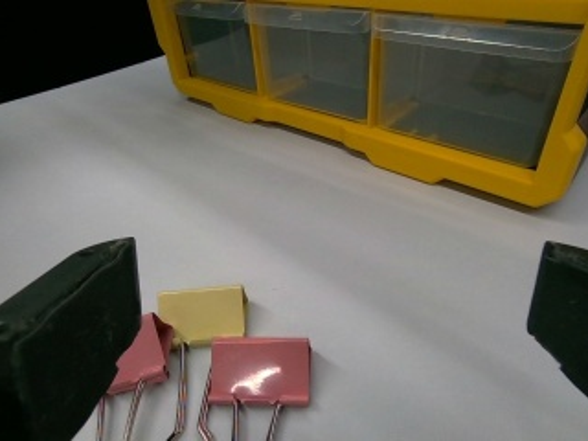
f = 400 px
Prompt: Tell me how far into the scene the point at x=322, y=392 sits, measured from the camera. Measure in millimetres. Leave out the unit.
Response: 166

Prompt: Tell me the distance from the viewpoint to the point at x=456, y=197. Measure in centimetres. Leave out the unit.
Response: 26.6

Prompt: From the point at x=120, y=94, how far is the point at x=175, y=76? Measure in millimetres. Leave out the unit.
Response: 101

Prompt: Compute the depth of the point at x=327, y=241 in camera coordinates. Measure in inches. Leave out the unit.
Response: 9.5

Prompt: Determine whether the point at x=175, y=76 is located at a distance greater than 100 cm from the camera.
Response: no

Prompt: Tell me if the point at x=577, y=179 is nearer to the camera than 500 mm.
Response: yes

